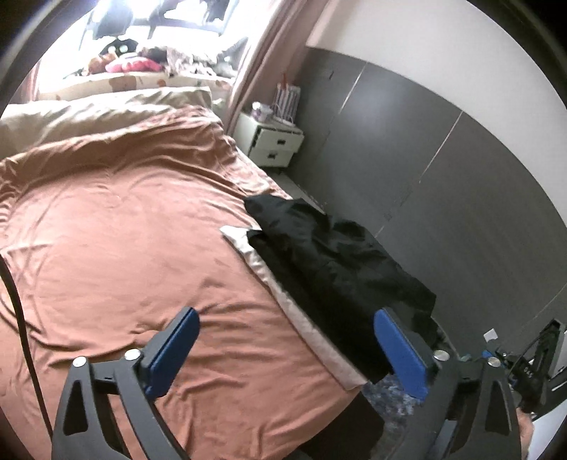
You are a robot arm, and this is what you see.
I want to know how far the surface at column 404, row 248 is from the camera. 119.8 centimetres
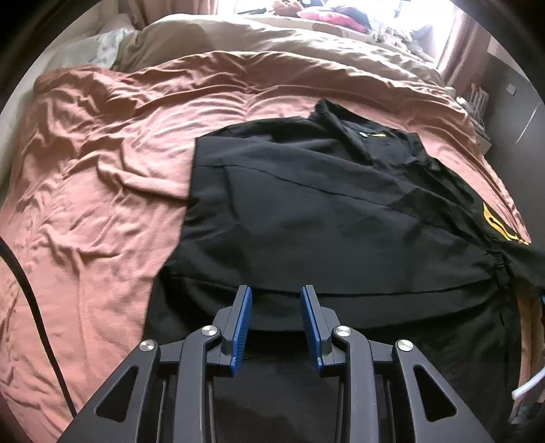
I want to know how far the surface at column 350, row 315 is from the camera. 15.9 centimetres
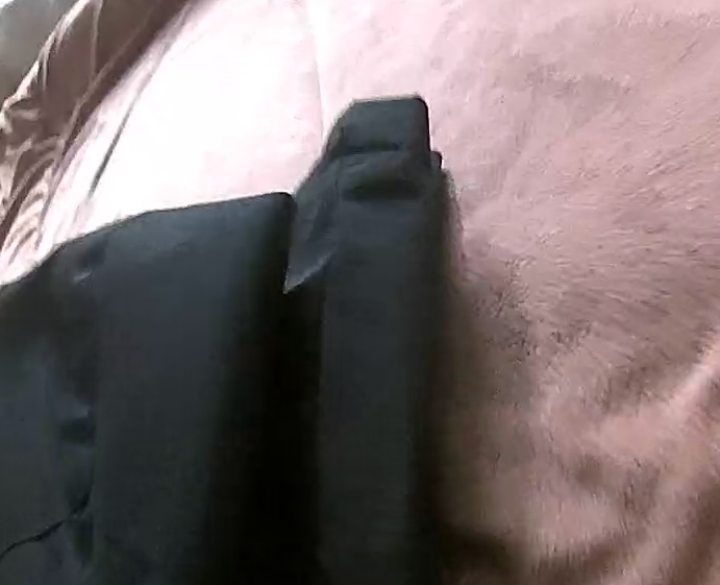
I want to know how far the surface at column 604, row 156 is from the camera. 16.9 centimetres
